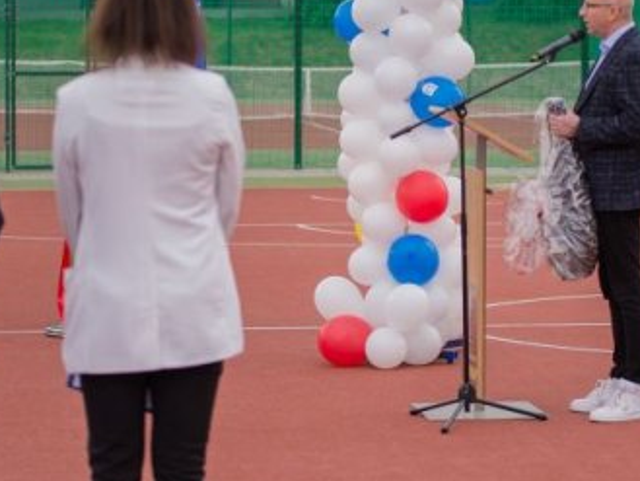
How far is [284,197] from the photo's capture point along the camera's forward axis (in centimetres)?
2066

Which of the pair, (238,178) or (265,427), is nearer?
(238,178)

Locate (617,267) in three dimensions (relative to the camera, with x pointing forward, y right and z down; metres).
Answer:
(9.00, 1.22, 0.11)

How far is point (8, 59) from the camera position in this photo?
75.9ft

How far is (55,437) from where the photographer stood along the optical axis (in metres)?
8.90

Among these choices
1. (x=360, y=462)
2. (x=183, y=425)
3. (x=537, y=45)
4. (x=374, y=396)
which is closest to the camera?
(x=183, y=425)

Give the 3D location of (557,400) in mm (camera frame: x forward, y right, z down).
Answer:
(9771, 1053, 708)

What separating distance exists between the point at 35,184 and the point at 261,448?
1372 cm

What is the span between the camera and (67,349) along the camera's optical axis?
17.5 feet

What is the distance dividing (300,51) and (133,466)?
1812 cm

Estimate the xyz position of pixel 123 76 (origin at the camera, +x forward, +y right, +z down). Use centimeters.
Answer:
(529, -47, -39)

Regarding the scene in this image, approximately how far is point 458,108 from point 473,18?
1602 cm

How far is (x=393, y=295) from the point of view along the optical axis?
34.5 feet

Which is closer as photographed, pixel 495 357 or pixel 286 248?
pixel 495 357

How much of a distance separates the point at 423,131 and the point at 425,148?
9 cm

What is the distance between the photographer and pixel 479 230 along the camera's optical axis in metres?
9.78

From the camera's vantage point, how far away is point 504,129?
1107 inches

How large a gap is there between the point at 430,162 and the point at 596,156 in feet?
6.08

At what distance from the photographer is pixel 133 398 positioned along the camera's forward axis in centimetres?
539

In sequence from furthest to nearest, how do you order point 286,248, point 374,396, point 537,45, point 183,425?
1. point 537,45
2. point 286,248
3. point 374,396
4. point 183,425

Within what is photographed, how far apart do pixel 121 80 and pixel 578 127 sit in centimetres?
395

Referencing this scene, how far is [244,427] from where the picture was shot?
358 inches

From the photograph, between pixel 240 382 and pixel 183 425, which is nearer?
pixel 183 425
